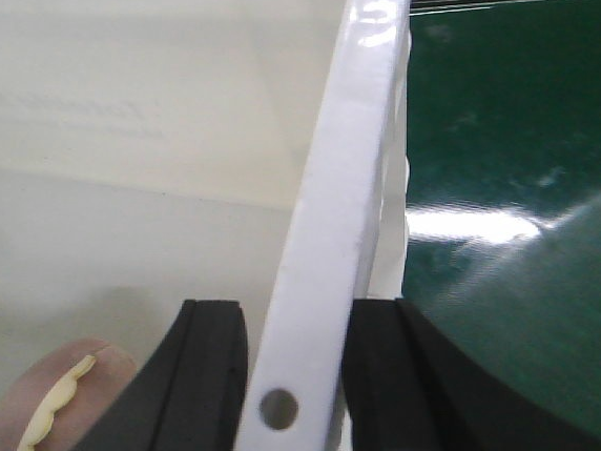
Pixel (8, 222) appears at a camera distance of 39.1 cm.
The distance between the lens and pixel (167, 208) is 37.4 cm.
From where the picture was taken, pixel (488, 327) is about 35.7 cm away.
The scene depth at pixel (335, 177) is 10.9 cm.
From the lens, pixel (329, 290) is about 9.7 cm away.
distance from pixel (8, 222) to pixel (24, 151) is roughly 5.8 cm
